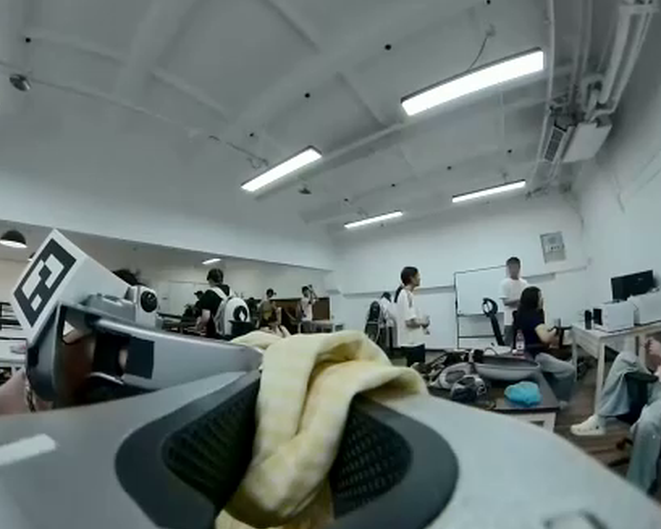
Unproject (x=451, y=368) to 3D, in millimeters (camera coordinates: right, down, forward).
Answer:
(725, 608, 1345)

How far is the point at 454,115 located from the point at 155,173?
4185mm

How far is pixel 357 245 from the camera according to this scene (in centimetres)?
577.6

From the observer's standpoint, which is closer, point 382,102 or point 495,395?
point 495,395

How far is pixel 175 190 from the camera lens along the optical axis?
3.189 metres

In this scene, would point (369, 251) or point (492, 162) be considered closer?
point (492, 162)

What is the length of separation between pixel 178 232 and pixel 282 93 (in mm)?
2460

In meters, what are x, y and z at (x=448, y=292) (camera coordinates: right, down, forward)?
(2.429, 0.570, 4.860)

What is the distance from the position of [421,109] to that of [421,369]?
199.7cm

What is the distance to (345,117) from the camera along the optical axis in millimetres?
2858

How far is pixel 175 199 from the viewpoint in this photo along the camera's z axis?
3.189 metres

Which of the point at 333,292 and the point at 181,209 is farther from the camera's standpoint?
the point at 333,292

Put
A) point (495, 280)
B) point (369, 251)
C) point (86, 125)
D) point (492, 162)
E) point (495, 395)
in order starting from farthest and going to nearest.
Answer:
point (369, 251) → point (495, 280) → point (492, 162) → point (86, 125) → point (495, 395)

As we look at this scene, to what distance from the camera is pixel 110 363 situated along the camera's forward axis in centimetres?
9.2

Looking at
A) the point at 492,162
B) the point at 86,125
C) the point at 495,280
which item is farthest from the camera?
the point at 495,280

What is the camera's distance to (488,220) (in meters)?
4.486

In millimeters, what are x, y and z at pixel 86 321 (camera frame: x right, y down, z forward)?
(-132, 34, 93)

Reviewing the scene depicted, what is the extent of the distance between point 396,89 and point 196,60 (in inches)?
88.87

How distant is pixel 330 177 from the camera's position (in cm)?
413.8

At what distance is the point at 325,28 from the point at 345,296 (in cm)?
503.9

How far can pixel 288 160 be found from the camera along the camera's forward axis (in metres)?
2.427

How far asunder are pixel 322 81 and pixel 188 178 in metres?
2.566

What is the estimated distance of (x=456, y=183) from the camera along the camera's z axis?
416.6cm
